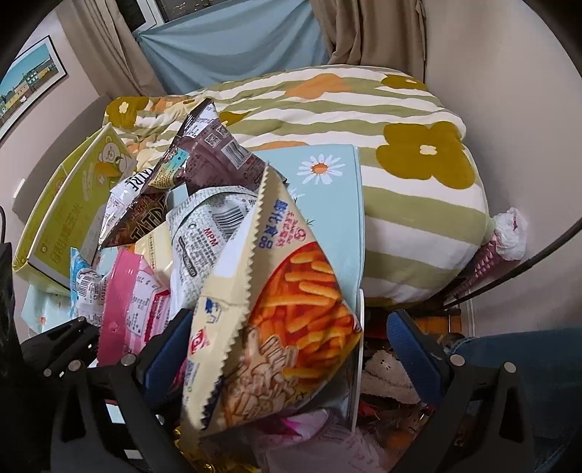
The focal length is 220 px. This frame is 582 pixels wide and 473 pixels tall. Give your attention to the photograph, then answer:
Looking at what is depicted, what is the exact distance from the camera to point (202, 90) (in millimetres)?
1060

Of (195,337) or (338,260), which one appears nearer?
(195,337)

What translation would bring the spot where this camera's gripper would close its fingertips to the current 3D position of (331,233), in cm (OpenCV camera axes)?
(3.6, -5.0, 7.2)

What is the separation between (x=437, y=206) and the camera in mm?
391

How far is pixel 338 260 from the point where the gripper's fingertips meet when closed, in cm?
7.3

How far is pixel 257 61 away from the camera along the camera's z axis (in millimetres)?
1071

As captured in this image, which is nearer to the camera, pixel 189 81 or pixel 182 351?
pixel 182 351

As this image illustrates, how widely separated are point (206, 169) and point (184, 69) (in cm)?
164.5

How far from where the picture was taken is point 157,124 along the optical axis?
2.834 ft

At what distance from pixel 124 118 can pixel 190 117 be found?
120.5 centimetres

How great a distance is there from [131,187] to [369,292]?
52.0 centimetres

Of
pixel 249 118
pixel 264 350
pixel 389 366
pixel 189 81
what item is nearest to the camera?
pixel 264 350

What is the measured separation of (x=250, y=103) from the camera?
2.510 feet

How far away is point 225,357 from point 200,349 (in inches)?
0.65

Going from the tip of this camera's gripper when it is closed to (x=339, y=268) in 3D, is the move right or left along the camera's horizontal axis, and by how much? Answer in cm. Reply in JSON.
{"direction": "right", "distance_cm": 3.9}

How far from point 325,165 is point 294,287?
203 mm

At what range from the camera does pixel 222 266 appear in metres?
0.09

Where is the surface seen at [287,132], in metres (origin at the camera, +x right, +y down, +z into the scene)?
(-0.012, -0.348, 0.613)

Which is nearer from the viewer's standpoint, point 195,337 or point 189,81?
point 195,337

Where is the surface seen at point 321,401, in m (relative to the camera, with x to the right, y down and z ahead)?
(0.020, 0.099, 0.119)

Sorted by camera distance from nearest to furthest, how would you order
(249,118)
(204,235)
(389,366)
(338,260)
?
1. (204,235)
2. (338,260)
3. (389,366)
4. (249,118)

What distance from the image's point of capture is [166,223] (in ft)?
0.60

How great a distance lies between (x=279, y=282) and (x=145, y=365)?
0.203 feet

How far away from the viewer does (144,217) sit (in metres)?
0.20

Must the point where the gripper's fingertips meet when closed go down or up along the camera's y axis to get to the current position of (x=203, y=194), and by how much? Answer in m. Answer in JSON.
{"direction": "up", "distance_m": 0.070}

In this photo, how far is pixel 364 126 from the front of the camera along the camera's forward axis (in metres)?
0.55

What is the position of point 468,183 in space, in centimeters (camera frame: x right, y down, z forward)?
(40.8, -14.9, 38.0)
